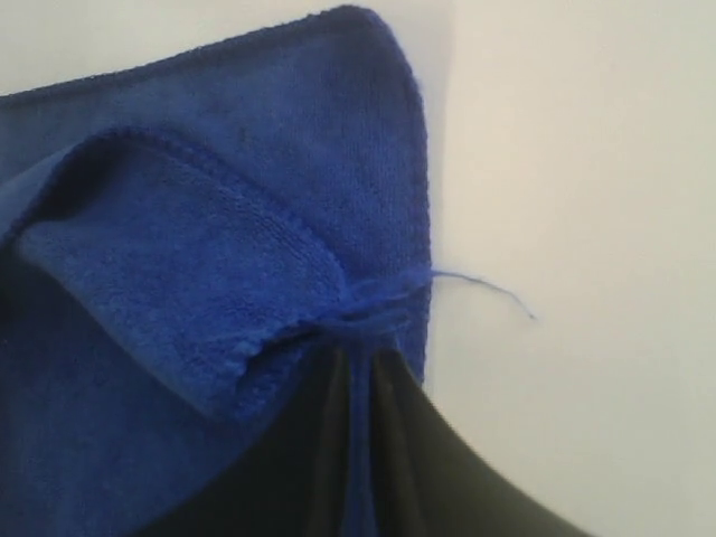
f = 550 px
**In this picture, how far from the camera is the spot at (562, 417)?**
11.9 cm

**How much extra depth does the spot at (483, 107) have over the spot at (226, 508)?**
6.7 cm

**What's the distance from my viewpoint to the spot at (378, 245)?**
13.6 cm

